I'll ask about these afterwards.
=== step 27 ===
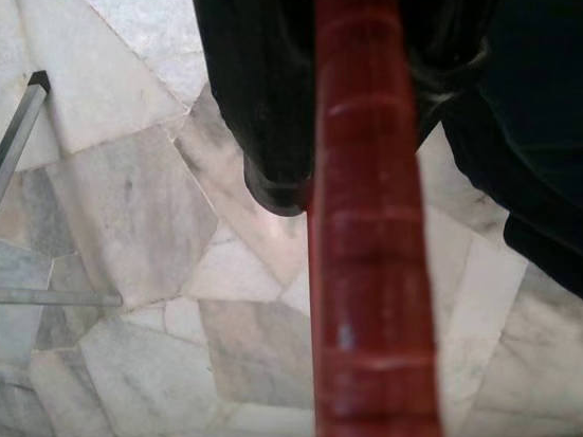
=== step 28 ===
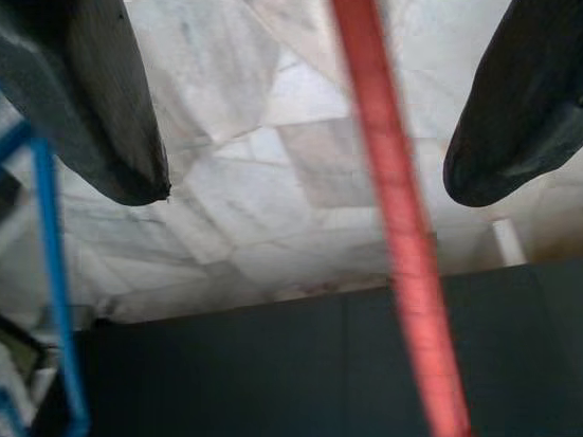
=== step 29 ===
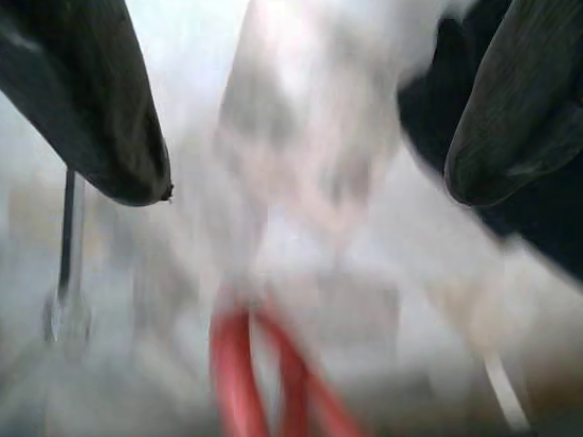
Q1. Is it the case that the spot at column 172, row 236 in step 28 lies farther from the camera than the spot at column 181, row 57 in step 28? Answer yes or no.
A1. yes

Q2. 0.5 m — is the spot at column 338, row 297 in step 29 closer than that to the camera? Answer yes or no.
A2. no

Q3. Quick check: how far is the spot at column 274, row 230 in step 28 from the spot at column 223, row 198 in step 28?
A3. 0.160 m

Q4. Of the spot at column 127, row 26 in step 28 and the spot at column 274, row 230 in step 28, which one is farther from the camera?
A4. the spot at column 274, row 230 in step 28

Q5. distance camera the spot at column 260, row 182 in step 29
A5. 0.804 m

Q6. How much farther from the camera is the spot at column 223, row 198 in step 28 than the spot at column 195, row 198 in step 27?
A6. 0.280 m

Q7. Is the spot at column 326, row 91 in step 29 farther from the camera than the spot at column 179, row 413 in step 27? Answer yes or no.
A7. no

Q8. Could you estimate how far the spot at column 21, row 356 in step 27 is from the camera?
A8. 0.896 m

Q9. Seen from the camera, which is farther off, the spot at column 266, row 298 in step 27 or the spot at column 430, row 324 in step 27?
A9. the spot at column 266, row 298 in step 27

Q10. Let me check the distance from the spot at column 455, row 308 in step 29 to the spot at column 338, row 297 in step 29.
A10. 0.263 m

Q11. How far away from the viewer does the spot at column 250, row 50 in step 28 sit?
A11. 0.783 m

